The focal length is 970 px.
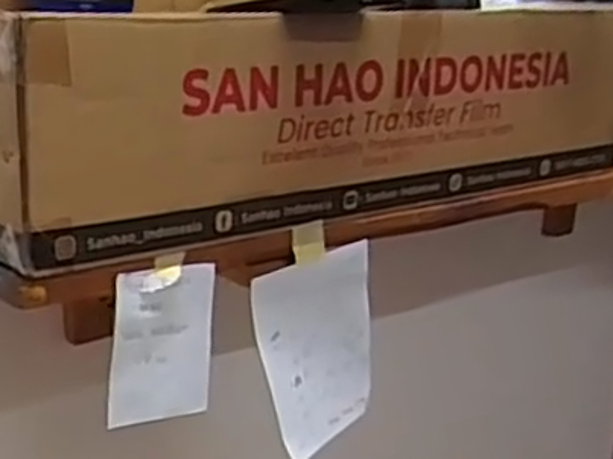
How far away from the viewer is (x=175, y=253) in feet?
2.11

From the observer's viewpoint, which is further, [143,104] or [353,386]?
[353,386]

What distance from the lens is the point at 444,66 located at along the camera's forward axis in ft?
2.55

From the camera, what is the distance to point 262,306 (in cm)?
70.1

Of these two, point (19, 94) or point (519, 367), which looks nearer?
point (19, 94)

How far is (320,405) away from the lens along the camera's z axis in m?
0.75

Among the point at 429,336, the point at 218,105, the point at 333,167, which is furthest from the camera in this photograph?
the point at 429,336

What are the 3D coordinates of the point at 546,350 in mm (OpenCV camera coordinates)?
(414, 209, 1728)

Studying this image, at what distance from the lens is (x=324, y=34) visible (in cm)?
67.7

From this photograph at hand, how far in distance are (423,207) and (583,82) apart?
21.4 cm

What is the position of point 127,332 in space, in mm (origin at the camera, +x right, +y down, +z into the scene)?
(-117, 67, 626)

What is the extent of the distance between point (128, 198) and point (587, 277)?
1.24m

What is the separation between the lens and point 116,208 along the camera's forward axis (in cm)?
59.8

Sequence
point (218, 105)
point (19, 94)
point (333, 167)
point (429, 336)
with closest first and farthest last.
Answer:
point (19, 94), point (218, 105), point (333, 167), point (429, 336)

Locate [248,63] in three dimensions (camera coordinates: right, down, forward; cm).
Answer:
(-3.9, -11.1, 64.3)

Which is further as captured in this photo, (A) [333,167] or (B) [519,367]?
(B) [519,367]

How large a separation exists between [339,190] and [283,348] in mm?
125

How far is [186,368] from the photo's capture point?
0.67 meters

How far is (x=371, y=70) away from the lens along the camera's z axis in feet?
2.37

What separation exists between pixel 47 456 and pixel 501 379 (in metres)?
0.91

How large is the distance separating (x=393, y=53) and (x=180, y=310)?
0.830 feet

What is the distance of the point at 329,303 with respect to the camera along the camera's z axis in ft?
2.45

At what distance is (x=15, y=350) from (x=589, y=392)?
3.440ft
